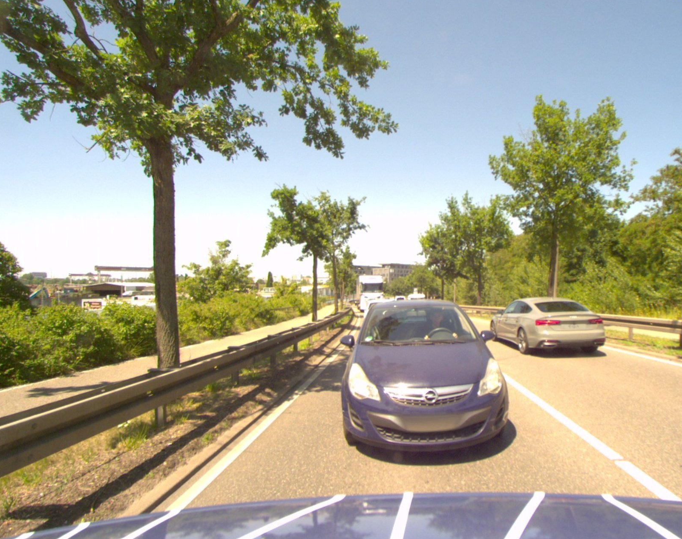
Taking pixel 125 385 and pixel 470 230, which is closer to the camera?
pixel 125 385

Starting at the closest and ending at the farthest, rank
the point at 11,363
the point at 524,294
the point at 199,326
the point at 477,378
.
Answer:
the point at 477,378 < the point at 11,363 < the point at 199,326 < the point at 524,294

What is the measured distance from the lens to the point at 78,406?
640 centimetres

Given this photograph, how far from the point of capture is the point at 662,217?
2450 centimetres

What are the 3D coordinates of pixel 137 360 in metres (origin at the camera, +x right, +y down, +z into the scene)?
(-4.71, 2.23, 10.21)

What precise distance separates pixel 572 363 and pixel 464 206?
23157mm

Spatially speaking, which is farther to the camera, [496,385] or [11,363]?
[11,363]

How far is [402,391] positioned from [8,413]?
5.81 m

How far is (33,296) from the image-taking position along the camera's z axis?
1506cm

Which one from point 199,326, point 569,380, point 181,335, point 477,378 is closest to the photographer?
point 477,378

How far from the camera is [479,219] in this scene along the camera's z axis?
2618 centimetres

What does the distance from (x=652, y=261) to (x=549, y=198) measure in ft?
60.1

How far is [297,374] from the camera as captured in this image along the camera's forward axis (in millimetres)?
7982

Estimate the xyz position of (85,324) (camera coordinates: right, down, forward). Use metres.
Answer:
(-5.22, 1.19, 9.25)

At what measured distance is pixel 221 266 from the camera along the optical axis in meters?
24.3

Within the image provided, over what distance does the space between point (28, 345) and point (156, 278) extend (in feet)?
12.3

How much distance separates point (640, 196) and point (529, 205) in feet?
42.1

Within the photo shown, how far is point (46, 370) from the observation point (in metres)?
7.64

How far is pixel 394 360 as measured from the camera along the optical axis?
4013 millimetres

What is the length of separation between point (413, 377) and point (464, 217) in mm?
26310

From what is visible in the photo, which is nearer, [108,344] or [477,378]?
[477,378]

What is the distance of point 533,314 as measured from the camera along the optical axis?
858cm

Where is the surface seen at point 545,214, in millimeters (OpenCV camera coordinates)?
(10624, -2896, 18676)
